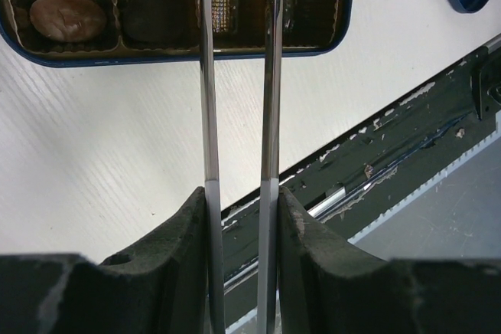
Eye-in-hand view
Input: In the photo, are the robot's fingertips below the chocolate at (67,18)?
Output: Yes.
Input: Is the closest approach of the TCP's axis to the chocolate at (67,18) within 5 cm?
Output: No.
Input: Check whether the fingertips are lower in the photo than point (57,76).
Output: Yes.
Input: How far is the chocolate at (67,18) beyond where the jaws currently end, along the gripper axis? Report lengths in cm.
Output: Looks like 8.4 cm.
